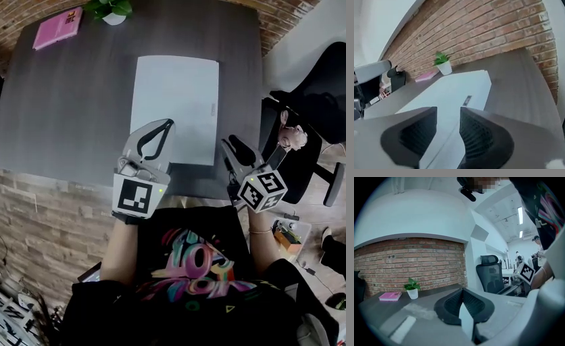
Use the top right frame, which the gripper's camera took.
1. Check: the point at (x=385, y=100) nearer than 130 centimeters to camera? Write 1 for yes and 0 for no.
1
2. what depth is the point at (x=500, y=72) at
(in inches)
~15.2 inches.
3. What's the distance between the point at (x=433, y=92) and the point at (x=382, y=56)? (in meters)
~2.285 meters.
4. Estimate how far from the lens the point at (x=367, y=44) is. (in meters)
~1.801 meters.
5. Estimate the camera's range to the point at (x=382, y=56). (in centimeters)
~167.4 centimeters.
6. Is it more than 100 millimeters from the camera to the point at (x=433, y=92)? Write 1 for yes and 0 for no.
1
